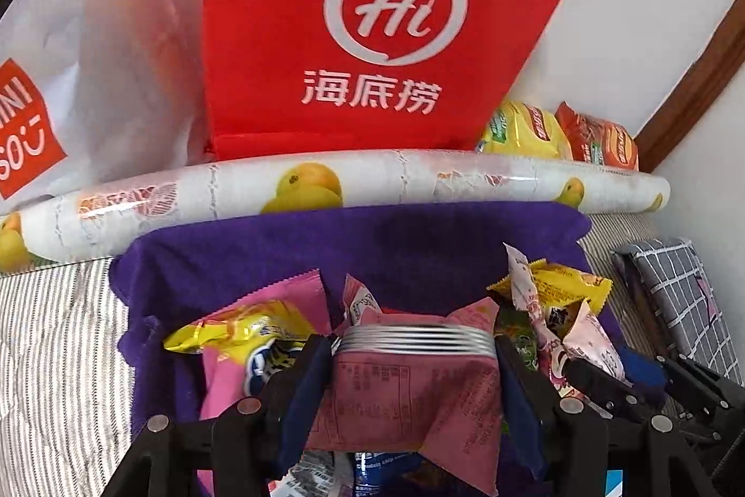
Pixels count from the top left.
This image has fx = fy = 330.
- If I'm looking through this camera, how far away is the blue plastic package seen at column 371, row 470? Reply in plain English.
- I'd say 0.141 meters.
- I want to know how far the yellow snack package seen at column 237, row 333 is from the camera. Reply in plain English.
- Close to 0.120 meters.
